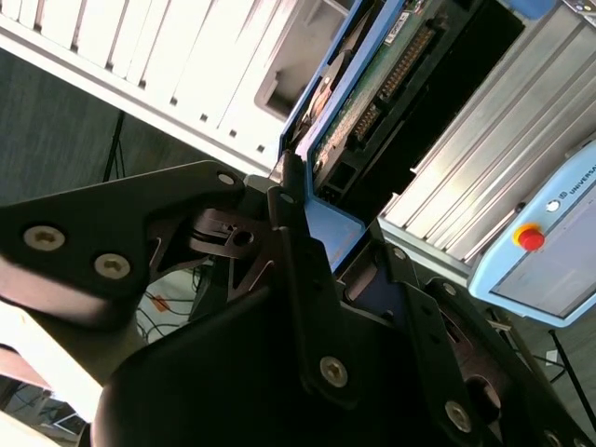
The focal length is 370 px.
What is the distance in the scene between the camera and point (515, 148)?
0.478 m

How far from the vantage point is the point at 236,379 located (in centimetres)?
6.3

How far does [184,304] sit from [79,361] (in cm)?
161.8

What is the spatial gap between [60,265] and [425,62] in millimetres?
107

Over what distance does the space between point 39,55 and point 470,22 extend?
48.4 cm

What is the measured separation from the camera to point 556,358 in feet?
6.197

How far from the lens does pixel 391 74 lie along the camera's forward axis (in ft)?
0.372

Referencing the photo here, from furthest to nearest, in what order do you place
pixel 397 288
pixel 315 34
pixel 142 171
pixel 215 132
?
pixel 142 171 → pixel 215 132 → pixel 315 34 → pixel 397 288

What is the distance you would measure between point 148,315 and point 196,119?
4.555 ft

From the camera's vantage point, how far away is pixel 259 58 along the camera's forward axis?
0.421 metres

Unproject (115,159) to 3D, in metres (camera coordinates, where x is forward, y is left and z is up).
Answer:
(1.309, 0.649, 0.219)

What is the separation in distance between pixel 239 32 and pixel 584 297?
63.8cm

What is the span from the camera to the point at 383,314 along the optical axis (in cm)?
10.4

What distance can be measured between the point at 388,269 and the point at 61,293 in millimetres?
88

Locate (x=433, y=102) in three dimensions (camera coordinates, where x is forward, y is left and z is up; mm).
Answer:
(114, -42, 37)

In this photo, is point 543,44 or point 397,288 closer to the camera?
point 397,288

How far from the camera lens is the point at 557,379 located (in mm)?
1829

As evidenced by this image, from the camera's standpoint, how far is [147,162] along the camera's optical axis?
53.81 inches

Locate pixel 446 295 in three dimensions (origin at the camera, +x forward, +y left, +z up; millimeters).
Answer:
(118, -48, -24)

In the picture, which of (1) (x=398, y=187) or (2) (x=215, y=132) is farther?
(2) (x=215, y=132)

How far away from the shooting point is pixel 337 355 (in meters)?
0.070

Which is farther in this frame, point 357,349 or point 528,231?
point 528,231

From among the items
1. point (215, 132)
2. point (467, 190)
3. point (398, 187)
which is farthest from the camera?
point (467, 190)
